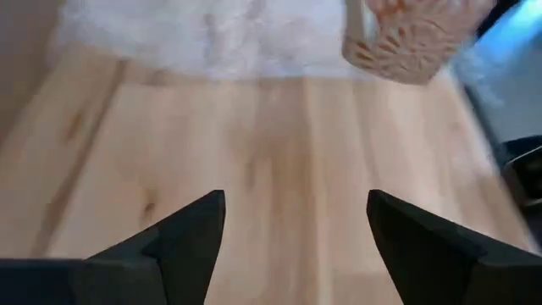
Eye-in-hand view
- Who's farther from the camera here, the surface at [298, 25] or the surface at [212, 185]? Use a full sentence.
- In terms of distance to the camera, between the surface at [298, 25] and the surface at [212, 185] the larger belongs to the surface at [298, 25].
- 0.04 metres: is the surface at [215, 205] farther than that from the camera? Write 1 for yes and 0 for no.
- 1
- Tell which is farther away: the surface at [321, 30] or the surface at [291, 97]. Use a full sentence.
- From the camera's viewpoint, the farther of the surface at [321, 30] and the surface at [291, 97] is the surface at [321, 30].
- Could you check if the surface at [89, 124] is closer to the camera than 0.1 metres? Write 1 for yes and 0 for no.
- 0
